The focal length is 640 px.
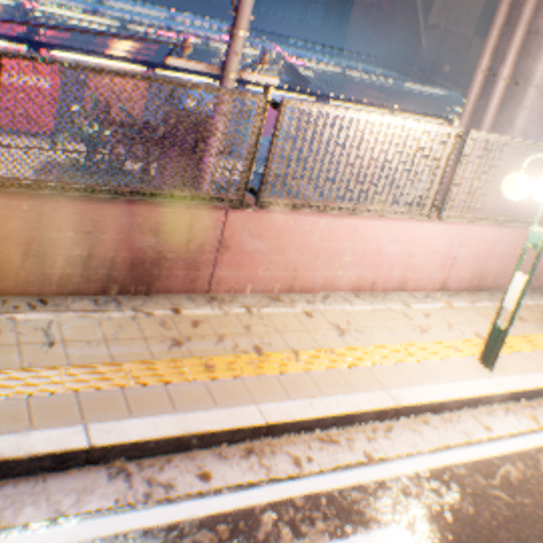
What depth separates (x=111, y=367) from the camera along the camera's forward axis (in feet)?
18.5

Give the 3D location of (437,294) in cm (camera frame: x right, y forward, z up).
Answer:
(224, 845, -28)

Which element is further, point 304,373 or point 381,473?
point 304,373

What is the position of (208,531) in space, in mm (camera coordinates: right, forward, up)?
(-398, 4661, -1742)

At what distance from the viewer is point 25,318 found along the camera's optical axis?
5.99 m

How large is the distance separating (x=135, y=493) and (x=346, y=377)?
7.58 feet

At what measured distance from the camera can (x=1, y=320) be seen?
19.3 ft

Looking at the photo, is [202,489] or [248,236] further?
[248,236]

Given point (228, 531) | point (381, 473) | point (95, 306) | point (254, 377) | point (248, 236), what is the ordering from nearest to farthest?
point (228, 531), point (381, 473), point (254, 377), point (95, 306), point (248, 236)

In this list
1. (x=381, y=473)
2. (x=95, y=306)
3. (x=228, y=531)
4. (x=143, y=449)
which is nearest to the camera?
(x=228, y=531)

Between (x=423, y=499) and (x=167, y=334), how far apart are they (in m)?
2.70

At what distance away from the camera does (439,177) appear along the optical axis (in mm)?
7522

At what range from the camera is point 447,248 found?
8191mm

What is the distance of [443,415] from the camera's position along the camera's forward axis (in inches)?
254

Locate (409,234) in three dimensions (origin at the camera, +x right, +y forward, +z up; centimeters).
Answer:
(173, 780, 48)

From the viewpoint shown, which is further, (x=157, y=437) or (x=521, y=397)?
(x=521, y=397)

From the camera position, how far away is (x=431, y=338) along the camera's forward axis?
7.39 m

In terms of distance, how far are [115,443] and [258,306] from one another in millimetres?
2561

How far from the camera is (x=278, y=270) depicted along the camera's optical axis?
7260 millimetres

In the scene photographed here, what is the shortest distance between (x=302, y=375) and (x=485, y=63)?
6.80 m

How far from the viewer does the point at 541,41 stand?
950 cm

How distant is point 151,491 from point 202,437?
563 mm

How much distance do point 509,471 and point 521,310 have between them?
10.9 ft
